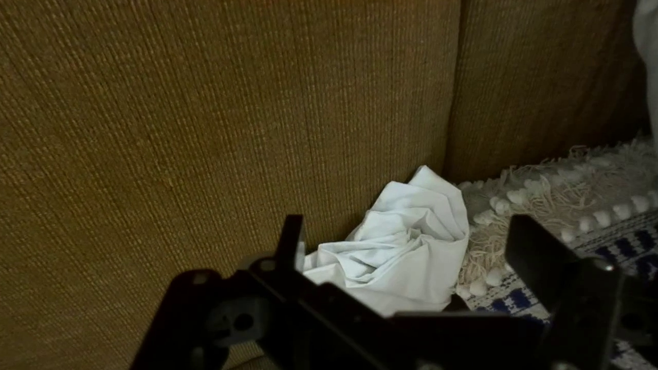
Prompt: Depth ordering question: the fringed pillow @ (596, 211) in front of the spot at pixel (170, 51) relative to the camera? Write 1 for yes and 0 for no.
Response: 0

